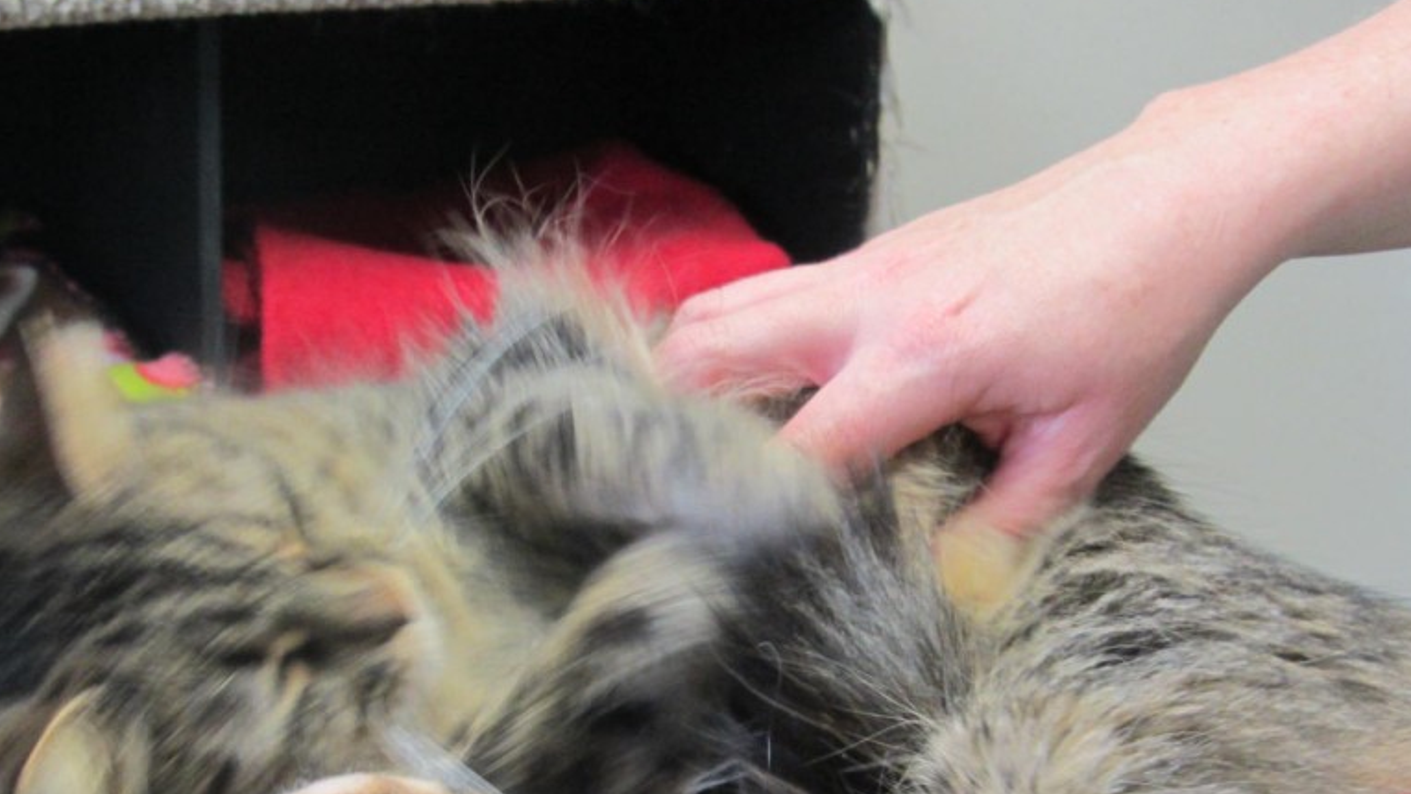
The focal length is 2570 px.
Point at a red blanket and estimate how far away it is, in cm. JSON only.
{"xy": [423, 287], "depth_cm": 102.0}
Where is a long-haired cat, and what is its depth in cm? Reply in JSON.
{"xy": [654, 697], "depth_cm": 69.1}
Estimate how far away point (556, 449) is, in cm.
73.0
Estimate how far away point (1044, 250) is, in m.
0.734
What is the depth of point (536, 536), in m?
0.729
